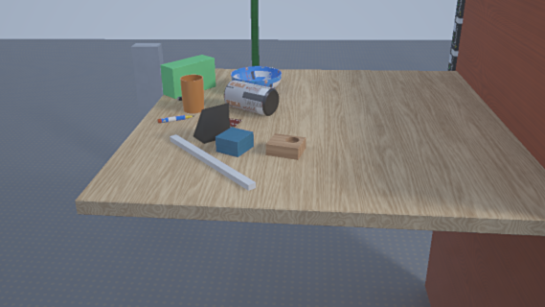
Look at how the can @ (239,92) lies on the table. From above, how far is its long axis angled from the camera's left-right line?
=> 34°
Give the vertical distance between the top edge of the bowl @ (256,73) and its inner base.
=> 4.7 centimeters
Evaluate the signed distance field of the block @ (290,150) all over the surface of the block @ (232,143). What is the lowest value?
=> 3.7 centimeters
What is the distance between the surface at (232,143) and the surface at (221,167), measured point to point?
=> 7.2 centimeters
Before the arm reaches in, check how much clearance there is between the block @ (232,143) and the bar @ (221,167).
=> 2.9 centimeters
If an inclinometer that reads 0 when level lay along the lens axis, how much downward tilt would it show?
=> 26°
